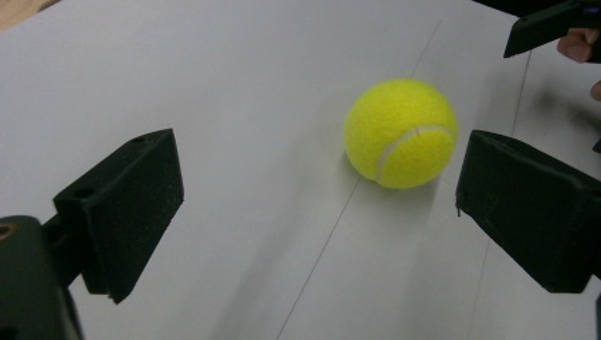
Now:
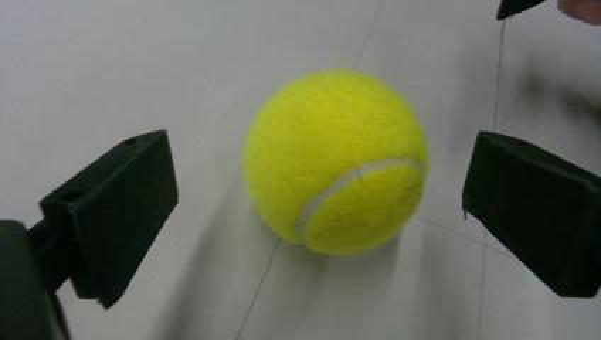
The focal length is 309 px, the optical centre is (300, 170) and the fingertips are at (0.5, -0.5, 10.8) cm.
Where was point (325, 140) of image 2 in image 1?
[400, 112]
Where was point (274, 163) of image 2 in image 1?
[369, 124]
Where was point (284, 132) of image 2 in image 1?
[376, 108]
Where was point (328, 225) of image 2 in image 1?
[397, 160]
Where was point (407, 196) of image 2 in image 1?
[443, 148]
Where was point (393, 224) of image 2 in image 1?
[434, 163]
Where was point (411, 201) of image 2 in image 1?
[445, 153]
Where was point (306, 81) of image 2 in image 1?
[388, 83]
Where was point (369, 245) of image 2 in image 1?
[418, 178]
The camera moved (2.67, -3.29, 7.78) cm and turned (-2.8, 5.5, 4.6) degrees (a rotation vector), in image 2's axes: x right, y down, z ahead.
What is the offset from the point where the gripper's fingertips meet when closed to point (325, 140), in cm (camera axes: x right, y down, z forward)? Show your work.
Same point in image 1: (400, 112)
Lens distortion: small
Without the rotation = (400, 112) rotated by (2.8, -5.5, -4.6) degrees = (364, 91)
Disparity in y = 91 - 140 = -49 px
Pixels from centre = 91 - 170 = -79 px
Depth = (focal length * move down - pixels from centre * move ahead) / disparity = (309 * (-3.29) - (-79) * 7.78) / (-49) = (-1016.61 - (-614.62)) / (-49) = -401.99 / (-49) = 8.2 cm
Right of the camera = (x - centre x) * depth / focal length = (325 - 300) * 8.2 / 309 = 0.7 cm
Down from the camera = (y - centre y) * depth / focal length = (140 - 170) * 8.2 / 309 = -0.8 cm
Offset = (right, down, depth) - fingertips = (0.7, -0.8, 8.2) - (0.5, -0.5, 10.8) = (0.2, -0.3, -2.6) cm
If I closed now, would that point be between the fingertips? maybe
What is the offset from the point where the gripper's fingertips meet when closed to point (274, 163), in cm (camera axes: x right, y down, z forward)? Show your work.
Same point in image 1: (369, 124)
Lens distortion: small
Without the rotation = (369, 124) rotated by (2.8, -5.5, -4.6) degrees = (334, 105)
Disparity in x = 334 - 274 = 60 px
Pixels from centre = 334 - 300 = 34 px
Depth = (focal length * move right - pixels from centre * move ahead) / disparity = (309 * 2.67 - 34 * 7.78) / 60 = (825.03 - 264.52) / 60 = 560.51 / 60 = 9.3 cm
Right of the camera = (x - centre x) * depth / focal length = (274 - 300) * 9.3 / 309 = -0.8 cm
Down from the camera = (y - centre y) * depth / focal length = (163 - 170) * 9.3 / 309 = -0.2 cm
Offset = (right, down, depth) - fingertips = (-0.8, -0.2, 9.3) - (0.5, -0.5, 10.8) = (-1.3, 0.3, -1.5) cm
If I closed now, would that point be between the fingertips? yes
